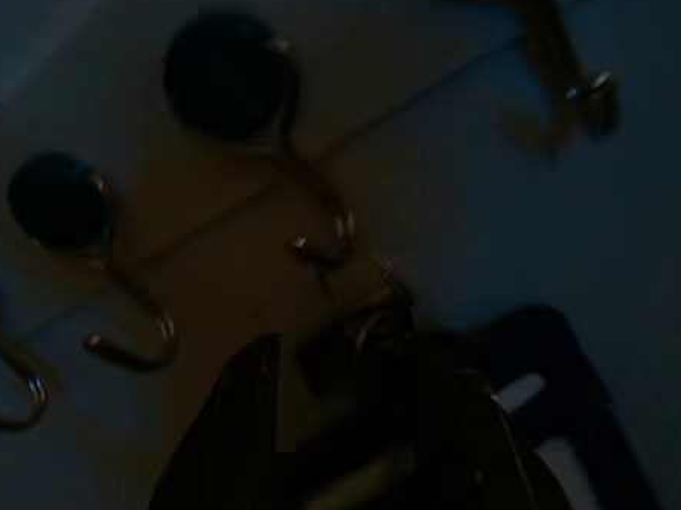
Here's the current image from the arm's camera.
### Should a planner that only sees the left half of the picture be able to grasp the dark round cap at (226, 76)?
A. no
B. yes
B

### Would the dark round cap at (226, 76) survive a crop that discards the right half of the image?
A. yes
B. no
A

